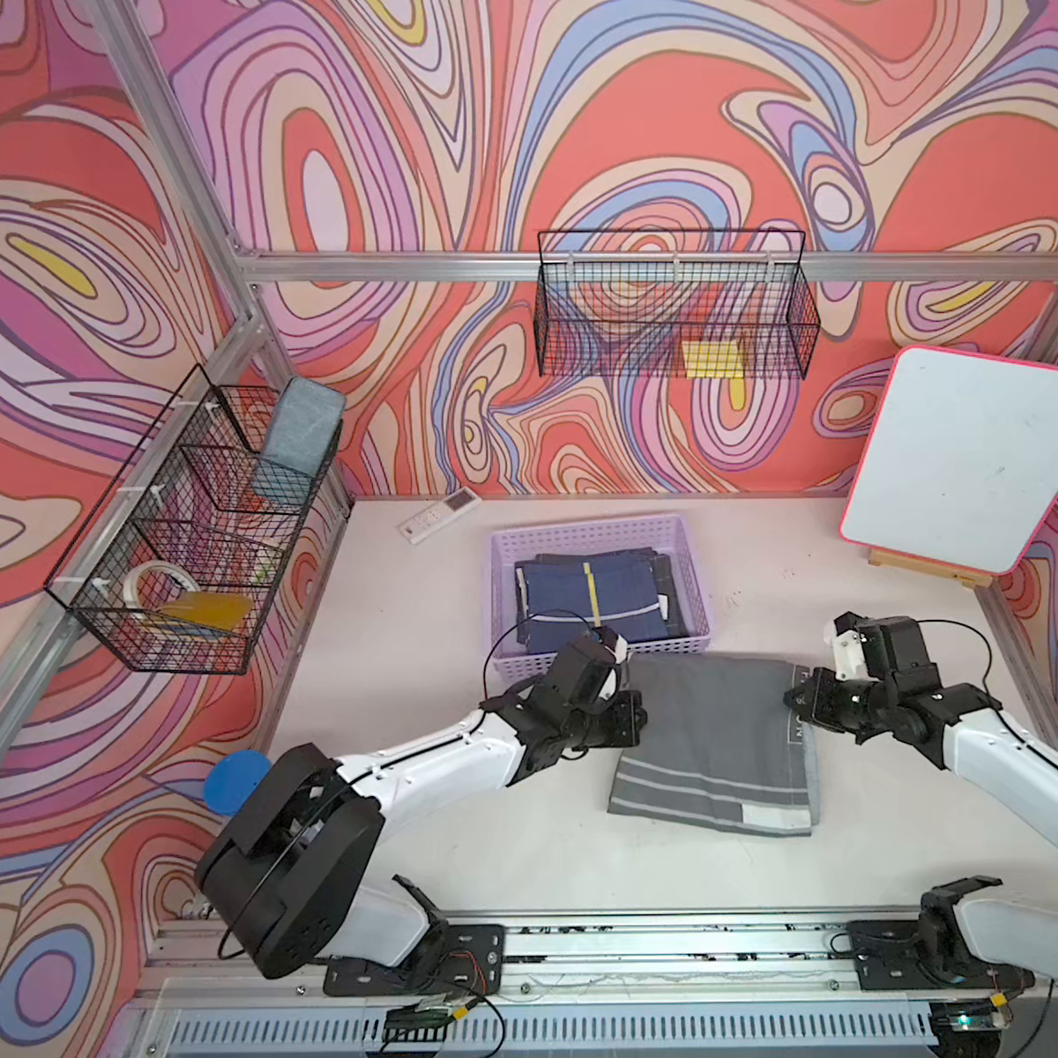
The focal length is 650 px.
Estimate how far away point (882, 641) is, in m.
0.700
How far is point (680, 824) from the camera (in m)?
0.833
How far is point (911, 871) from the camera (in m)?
0.835
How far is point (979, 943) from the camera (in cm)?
62.3
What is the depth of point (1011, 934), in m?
0.579
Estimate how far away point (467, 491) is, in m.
1.221
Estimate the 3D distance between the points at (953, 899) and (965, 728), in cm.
20.4
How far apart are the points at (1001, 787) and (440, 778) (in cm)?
47.3
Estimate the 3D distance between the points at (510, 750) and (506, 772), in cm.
2.5
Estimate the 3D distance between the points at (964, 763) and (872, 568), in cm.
57.2
